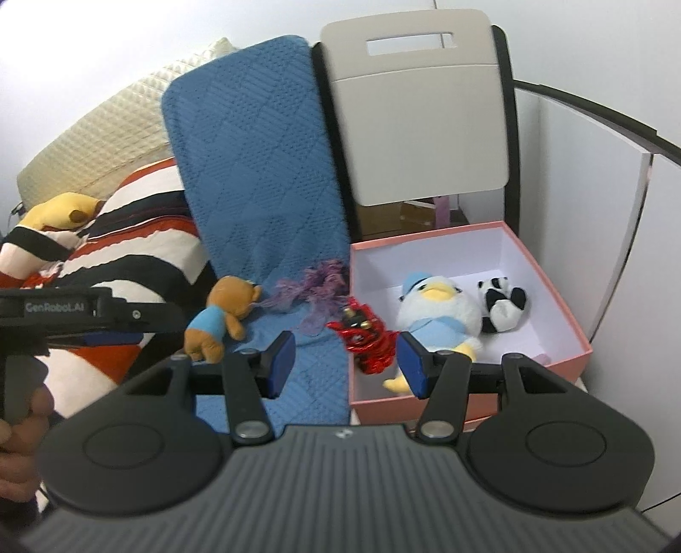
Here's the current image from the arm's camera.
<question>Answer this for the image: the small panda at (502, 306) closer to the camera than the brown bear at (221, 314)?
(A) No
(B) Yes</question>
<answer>B</answer>
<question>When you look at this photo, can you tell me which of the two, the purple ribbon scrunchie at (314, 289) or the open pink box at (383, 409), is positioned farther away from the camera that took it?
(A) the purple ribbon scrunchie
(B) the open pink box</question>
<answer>A</answer>
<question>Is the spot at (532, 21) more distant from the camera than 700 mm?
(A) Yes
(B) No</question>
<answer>B</answer>
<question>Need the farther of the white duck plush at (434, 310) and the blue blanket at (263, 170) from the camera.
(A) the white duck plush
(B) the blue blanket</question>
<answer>B</answer>
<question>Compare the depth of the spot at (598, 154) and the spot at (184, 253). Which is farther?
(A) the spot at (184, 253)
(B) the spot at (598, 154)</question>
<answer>A</answer>
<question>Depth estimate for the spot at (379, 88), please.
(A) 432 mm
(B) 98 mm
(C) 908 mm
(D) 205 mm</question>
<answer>A</answer>
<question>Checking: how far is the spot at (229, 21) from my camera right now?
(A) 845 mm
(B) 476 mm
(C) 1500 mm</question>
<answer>A</answer>
